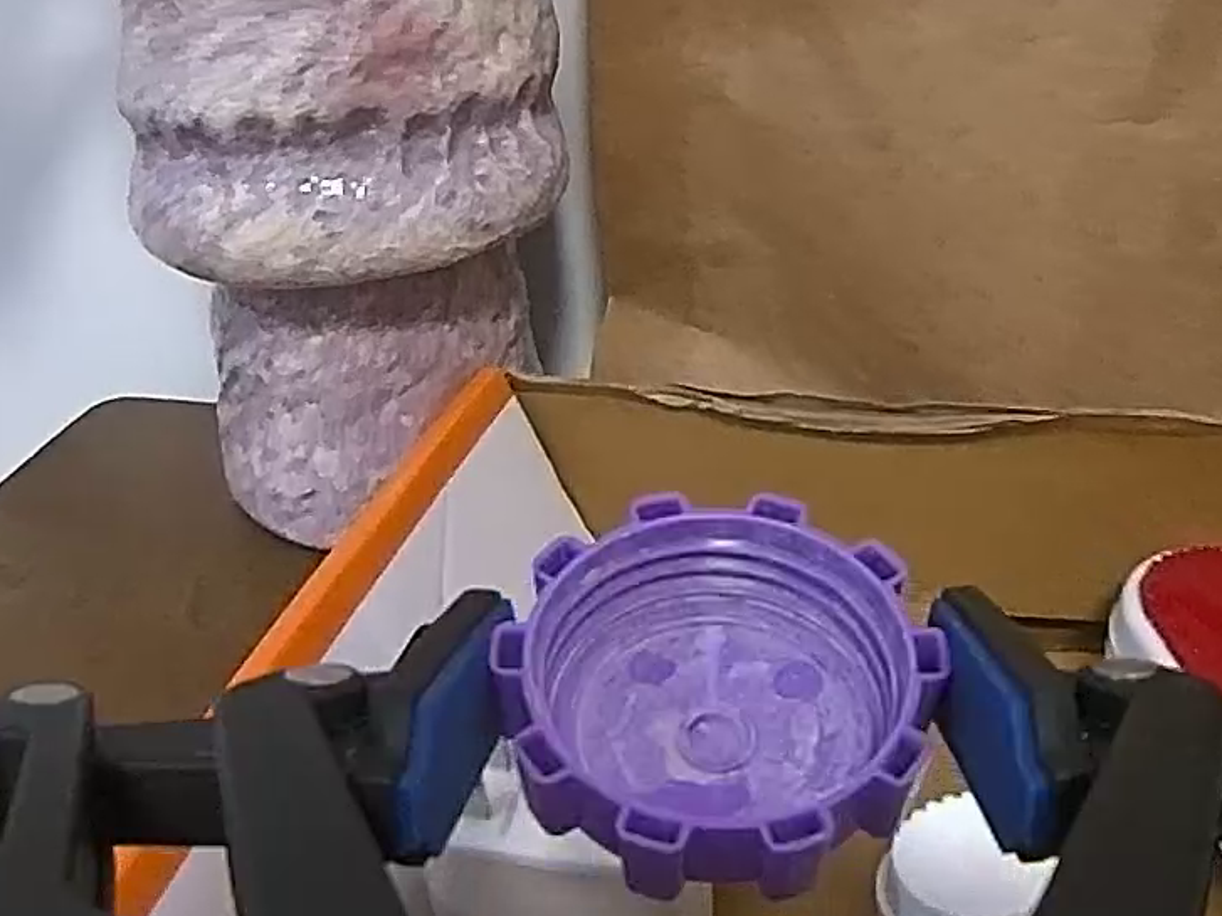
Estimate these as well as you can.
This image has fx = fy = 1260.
[INFO] the vase at x=335, y=63 z distance from camera: 298 millimetres
[INFO] the purple cap at x=718, y=693 width (real): 49 millimetres
[INFO] the vase at x=335, y=63 → the purple cap at x=718, y=693 length: 211 millimetres
[INFO] viewer distance to the purple cap at x=718, y=693: 143 millimetres
